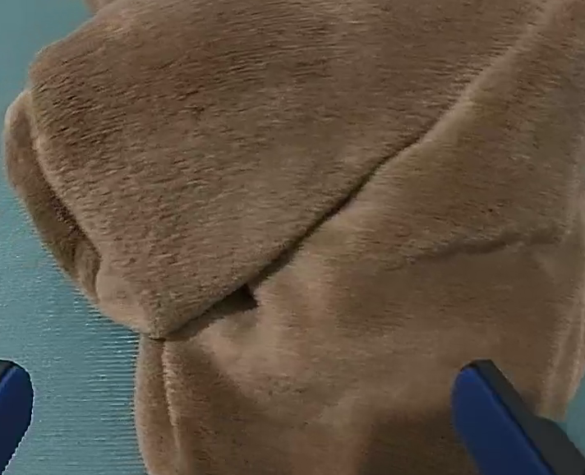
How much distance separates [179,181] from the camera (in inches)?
5.47

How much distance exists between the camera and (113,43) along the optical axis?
13.4cm

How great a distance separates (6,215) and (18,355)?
0.074 meters

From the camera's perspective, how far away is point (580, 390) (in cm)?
25.5

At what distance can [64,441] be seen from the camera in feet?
0.624

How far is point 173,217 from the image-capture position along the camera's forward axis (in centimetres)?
13.9

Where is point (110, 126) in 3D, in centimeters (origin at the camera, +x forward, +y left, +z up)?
(13.7, 5.2, 3.2)

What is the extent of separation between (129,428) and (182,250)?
10.7cm

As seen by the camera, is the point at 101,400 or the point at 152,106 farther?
the point at 101,400

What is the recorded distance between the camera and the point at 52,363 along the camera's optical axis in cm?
20.4

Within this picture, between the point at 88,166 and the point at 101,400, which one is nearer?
the point at 88,166

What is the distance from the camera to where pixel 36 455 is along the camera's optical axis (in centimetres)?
18.4

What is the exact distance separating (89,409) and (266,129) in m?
0.146

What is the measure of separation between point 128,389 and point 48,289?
0.200 feet

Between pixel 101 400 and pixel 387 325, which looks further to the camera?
pixel 101 400

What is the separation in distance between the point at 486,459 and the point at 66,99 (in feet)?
0.470

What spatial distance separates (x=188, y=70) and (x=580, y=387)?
0.271 metres

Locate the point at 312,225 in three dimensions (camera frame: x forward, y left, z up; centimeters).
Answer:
(13.9, -0.6, 0.3)

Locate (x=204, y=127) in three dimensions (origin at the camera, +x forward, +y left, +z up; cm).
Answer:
(13.9, 2.5, 3.1)

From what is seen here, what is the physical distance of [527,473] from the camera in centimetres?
7.7

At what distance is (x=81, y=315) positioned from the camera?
8.53 inches
